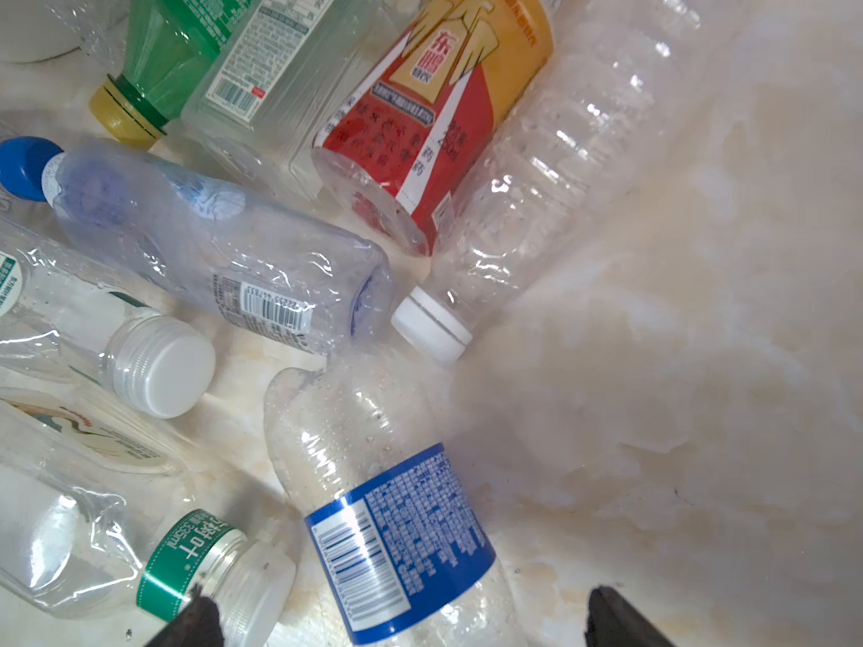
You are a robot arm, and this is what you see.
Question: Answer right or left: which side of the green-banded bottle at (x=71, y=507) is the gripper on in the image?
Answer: Right

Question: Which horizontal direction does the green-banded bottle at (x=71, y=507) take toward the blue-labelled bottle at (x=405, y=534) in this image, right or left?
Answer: Right

